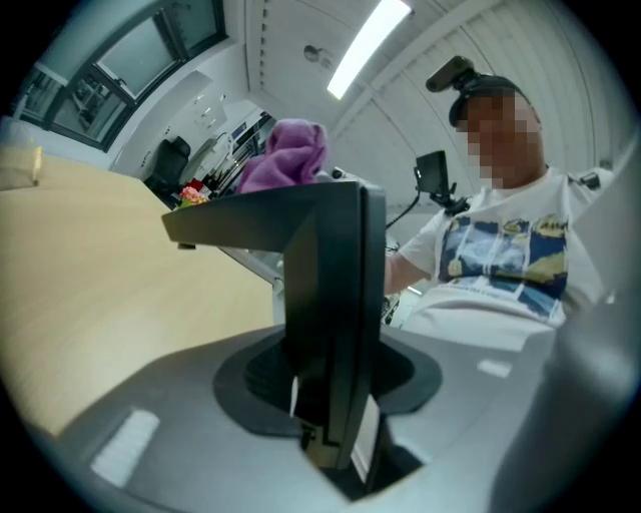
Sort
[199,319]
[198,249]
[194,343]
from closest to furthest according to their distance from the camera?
[194,343] < [199,319] < [198,249]

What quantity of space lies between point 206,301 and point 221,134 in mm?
3406

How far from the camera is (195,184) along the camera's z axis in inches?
97.21

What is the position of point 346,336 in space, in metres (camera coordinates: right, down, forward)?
(0.010, 0.036, 0.060)

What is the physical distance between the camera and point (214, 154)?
7.517 feet

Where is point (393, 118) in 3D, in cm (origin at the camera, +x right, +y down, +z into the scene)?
(85.2, -161.1, 136.0)

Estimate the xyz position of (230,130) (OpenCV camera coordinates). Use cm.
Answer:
(-197.8, -264.4, 244.5)

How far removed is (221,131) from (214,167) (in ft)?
2.506

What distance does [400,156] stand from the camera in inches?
72.16

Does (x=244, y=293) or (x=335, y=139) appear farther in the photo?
(x=335, y=139)

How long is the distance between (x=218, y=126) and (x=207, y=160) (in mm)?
886

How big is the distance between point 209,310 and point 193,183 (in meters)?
3.523

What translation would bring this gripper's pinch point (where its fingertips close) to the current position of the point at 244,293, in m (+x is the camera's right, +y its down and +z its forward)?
(-0.307, 0.104, 0.427)

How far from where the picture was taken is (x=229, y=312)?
15.07 inches

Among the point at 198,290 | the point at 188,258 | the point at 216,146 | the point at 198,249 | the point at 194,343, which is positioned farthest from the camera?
the point at 216,146

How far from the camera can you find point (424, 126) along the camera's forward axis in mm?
1201

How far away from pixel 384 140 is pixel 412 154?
44.1 centimetres

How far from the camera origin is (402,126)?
54.54 inches

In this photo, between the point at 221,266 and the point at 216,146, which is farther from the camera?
the point at 216,146

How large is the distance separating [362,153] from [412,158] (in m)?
0.888

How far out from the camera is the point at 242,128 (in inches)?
108.98

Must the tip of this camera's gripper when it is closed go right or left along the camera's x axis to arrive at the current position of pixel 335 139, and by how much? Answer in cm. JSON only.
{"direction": "right", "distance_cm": 22.1}

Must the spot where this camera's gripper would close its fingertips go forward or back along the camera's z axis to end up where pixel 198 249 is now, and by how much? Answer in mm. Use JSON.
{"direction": "forward", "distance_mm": 412}

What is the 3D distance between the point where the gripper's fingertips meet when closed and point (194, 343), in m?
0.306

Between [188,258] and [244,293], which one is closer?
[188,258]

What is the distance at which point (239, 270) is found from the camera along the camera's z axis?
26.40 inches

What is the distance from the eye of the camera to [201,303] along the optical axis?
324 mm
